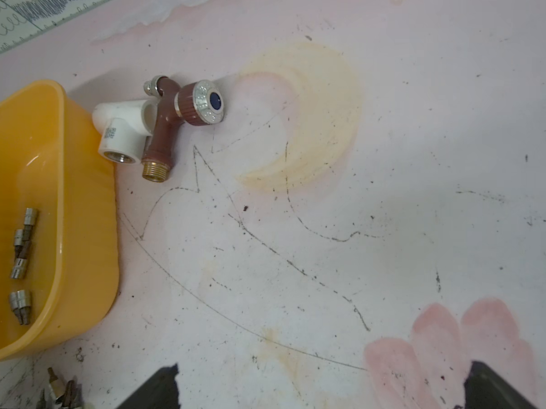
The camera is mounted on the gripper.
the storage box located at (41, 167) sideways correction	left 33.8 centimeters
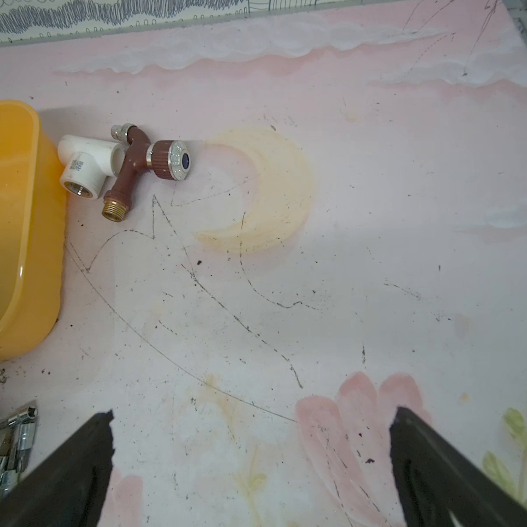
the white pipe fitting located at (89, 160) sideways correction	left 16.7 centimeters
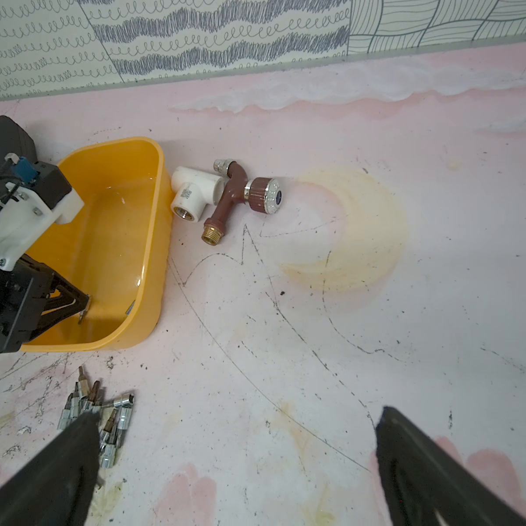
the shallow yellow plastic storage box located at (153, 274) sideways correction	left 8.5 centimeters
